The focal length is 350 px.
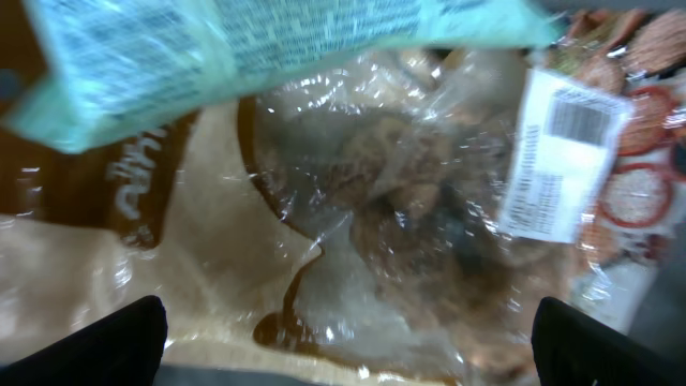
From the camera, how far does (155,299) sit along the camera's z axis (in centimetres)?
9.4

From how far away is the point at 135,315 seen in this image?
0.085 metres

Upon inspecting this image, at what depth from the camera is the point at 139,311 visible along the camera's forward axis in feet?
0.285

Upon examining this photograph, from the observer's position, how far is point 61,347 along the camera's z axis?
69 mm

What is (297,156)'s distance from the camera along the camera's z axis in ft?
0.471

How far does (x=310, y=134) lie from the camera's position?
0.469ft

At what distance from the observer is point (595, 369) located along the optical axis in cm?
6.5

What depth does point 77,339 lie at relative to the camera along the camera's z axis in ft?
0.236
